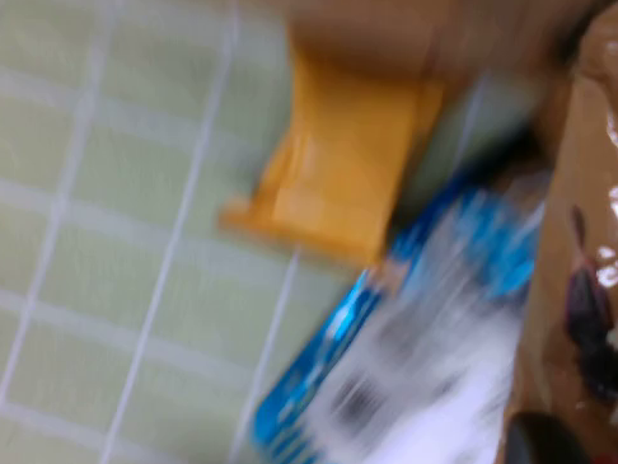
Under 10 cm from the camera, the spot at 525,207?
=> No.
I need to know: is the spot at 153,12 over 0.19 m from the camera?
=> Yes.
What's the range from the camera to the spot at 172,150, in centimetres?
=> 30
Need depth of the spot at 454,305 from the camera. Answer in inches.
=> 10
